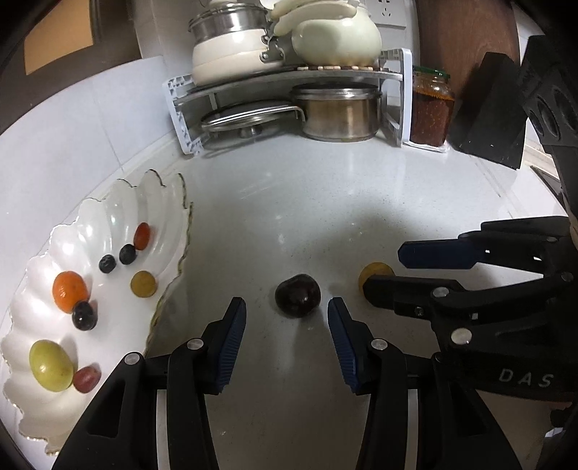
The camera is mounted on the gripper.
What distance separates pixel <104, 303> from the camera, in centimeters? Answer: 16.0 centimeters.
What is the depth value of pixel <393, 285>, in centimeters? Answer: 9.9 centimeters.
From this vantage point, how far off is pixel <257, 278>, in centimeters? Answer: 17.0 centimeters.
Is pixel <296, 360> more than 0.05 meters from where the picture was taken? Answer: Yes.
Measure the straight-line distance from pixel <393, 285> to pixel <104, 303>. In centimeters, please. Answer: 24.4 centimeters.
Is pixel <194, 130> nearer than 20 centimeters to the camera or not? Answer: No.
